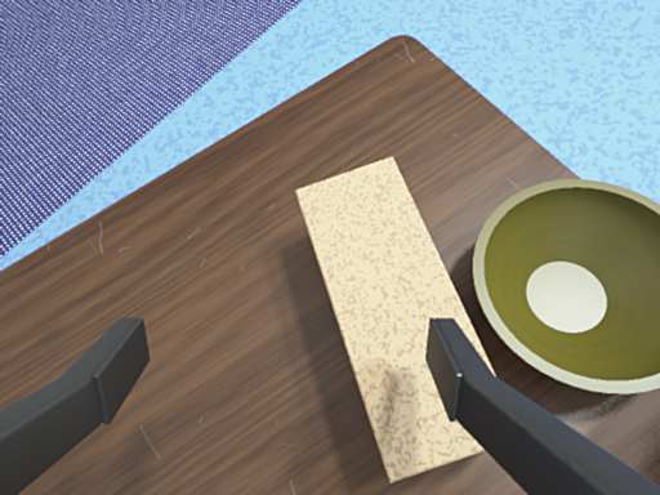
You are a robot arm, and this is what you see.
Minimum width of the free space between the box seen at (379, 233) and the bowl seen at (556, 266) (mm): 11
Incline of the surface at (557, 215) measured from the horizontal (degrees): 49
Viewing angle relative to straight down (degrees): 26
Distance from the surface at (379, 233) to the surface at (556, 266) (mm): 97
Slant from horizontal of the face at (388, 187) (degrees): 0
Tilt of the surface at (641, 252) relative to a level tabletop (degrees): 48
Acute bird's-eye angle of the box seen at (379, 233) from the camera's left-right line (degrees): 73
